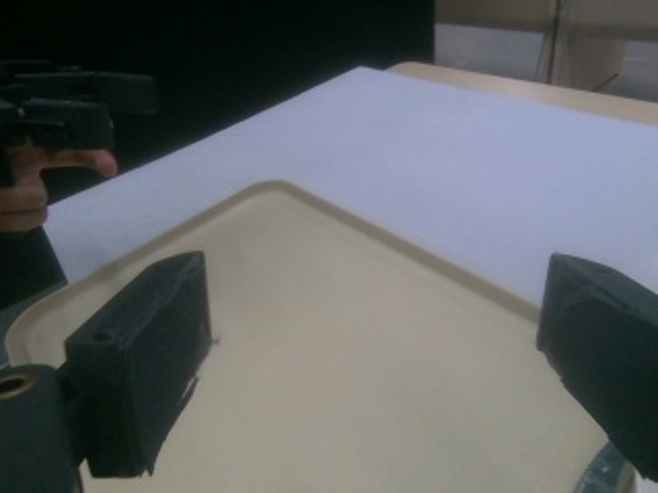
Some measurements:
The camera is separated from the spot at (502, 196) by 15 inches.
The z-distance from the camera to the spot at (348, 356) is 11 inches.
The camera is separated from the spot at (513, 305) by 11 inches.
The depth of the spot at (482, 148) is 18 inches.
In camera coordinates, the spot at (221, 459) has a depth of 10 inches.
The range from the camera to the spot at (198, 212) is 18 inches.
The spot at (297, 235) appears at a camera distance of 15 inches.
